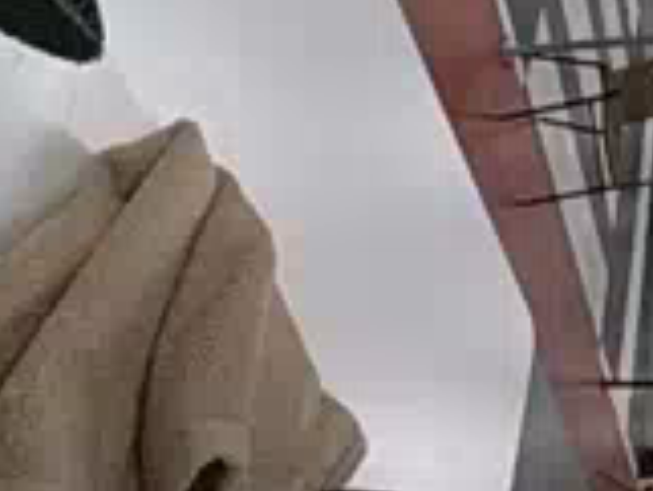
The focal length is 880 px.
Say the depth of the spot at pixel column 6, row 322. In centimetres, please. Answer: I'd estimate 30.5 centimetres.
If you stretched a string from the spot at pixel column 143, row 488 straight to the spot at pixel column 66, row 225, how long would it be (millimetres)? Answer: Approximately 100 millimetres.
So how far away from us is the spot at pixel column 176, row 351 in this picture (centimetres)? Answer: It's about 33.3 centimetres away.
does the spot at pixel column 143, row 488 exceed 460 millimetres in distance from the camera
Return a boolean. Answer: False
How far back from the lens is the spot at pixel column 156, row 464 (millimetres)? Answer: About 318 millimetres from the camera.
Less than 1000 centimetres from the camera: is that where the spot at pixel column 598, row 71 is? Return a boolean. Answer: True
